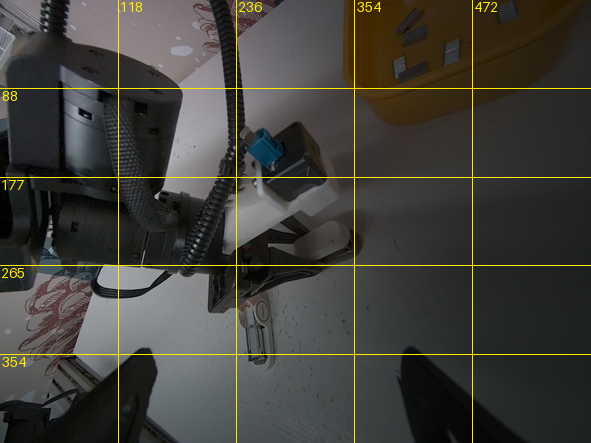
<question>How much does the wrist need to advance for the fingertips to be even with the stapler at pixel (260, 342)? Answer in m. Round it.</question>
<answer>0.12</answer>
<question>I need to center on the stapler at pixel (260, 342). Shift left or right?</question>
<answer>left</answer>
